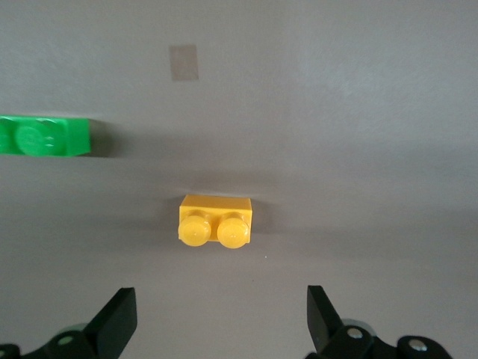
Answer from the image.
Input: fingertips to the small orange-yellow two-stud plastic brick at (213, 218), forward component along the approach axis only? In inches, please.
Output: The along-axis distance from the fingertips to the small orange-yellow two-stud plastic brick at (213, 218) works out to 3.5 in.
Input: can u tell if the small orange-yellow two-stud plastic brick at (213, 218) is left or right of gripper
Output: From the hand's current position, the small orange-yellow two-stud plastic brick at (213, 218) is to the left.
